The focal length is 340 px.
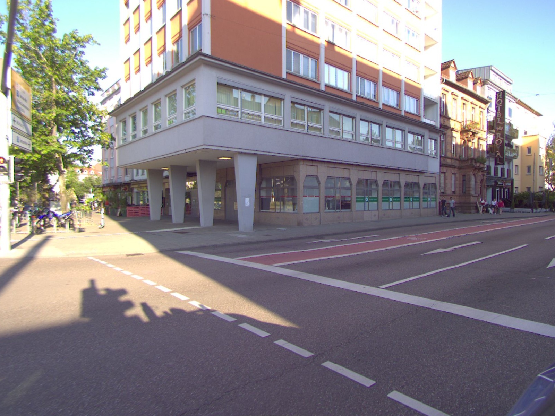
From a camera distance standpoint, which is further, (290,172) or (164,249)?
(290,172)

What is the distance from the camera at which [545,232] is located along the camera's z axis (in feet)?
54.3

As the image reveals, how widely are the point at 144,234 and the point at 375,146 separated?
56.6 feet

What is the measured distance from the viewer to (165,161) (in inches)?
898

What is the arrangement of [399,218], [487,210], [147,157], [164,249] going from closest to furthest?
[164,249], [147,157], [399,218], [487,210]

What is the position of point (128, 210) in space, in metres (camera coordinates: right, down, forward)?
(-15.01, 0.28, 34.41)

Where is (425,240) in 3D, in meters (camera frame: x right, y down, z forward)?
(6.05, 1.26, 14.19)

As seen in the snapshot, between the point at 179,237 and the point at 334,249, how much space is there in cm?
698

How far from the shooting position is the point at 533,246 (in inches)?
462

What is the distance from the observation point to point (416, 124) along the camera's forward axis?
2959 cm

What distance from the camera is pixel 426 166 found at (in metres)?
30.8

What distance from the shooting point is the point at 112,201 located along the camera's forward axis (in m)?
37.6

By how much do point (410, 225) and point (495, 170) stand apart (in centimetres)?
2949

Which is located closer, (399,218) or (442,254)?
(442,254)

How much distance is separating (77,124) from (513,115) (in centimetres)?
5368

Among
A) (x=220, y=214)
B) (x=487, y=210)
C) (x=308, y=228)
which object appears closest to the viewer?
(x=308, y=228)

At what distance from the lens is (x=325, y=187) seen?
22.4m

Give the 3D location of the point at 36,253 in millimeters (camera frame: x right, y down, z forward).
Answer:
(-7817, 1409, 11051)

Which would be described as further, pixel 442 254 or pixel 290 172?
pixel 290 172

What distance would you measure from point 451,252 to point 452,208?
2389 cm

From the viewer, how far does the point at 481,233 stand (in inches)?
647

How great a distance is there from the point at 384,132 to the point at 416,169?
6.38m

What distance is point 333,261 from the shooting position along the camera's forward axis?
9.15m
